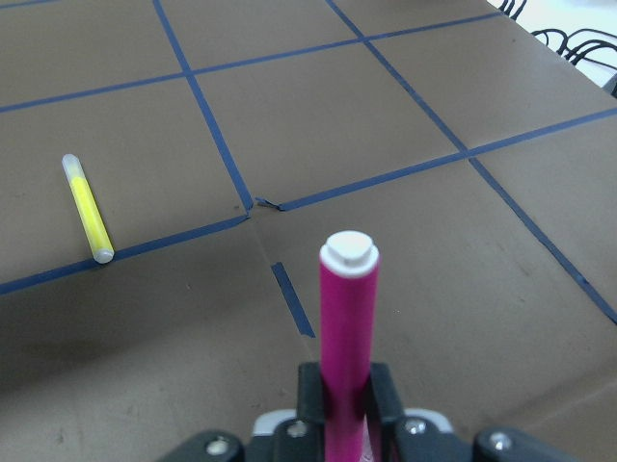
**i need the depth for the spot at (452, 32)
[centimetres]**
62.8 cm

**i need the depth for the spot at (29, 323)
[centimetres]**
33.9 cm

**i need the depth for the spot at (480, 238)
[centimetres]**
40.9 cm

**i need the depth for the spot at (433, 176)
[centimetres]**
45.5 cm

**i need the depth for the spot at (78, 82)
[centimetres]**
52.2 cm

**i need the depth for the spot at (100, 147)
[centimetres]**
45.8 cm

